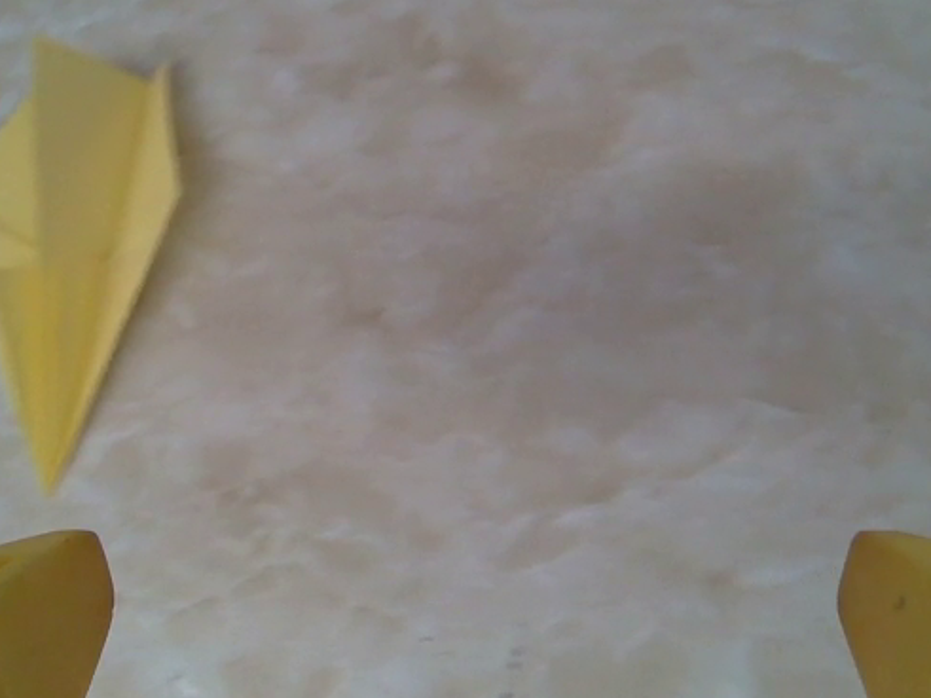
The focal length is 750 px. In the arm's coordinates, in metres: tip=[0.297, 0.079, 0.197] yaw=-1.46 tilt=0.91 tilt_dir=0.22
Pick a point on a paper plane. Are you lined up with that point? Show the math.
Paper plane: at (67, 232)
Spot straight below the gripper: (548, 621)
Gap right in the image ≈ -0.198 m
Gap up in the image ≈ 0.154 m
Image right, in the arm's axes = (cos(yaw), sin(yaw)) = (cos(-1.46), sin(-1.46)) = (0.111, -0.994)
Image up, in the arm's axes = (-sin(yaw), cos(yaw)) = (0.994, 0.111)
Move = gap right * image right + gap up * image up = -0.198 * (0.111, -0.994) + 0.154 * (0.994, 0.111) = (0.131, 0.214) m
New position = tip + move = (0.297, 0.079) + (0.131, 0.214) = (0.428, 0.293) m
Distance to move = sqrt(0.131^2 + 0.214^2) = 0.251 m
Lined up (within 0.02 m)? 0.251 >= 0.02, so no
